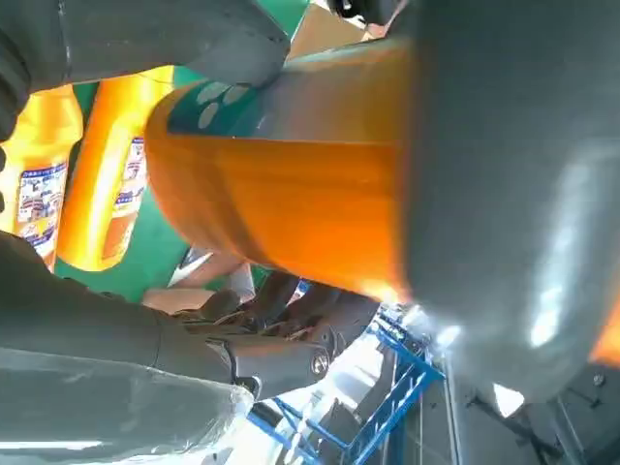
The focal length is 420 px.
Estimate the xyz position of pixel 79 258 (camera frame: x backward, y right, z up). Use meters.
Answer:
(-0.465, -0.263, -0.029)

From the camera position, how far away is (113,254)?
494 mm

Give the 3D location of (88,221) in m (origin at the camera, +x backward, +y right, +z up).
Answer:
(-0.441, -0.240, 0.012)

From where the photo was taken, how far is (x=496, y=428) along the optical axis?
3.912 meters

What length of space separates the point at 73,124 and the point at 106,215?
0.145 metres

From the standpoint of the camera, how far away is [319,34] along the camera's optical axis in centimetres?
80.5

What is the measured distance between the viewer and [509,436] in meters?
3.862

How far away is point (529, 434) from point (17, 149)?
460.2cm

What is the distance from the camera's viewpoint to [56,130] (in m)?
0.312

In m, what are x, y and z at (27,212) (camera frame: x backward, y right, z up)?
(-0.337, -0.236, 0.017)

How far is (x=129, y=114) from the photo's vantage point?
0.399m

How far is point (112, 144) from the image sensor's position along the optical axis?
0.407 metres

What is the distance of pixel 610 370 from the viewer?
348.7 cm

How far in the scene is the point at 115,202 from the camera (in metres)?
0.444
